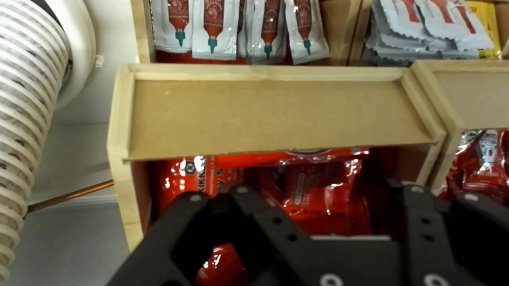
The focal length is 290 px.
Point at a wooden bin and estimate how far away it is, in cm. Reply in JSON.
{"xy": [193, 109], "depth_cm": 13.6}
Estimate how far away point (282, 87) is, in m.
0.15
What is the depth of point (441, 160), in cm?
15.8
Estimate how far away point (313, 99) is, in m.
0.15
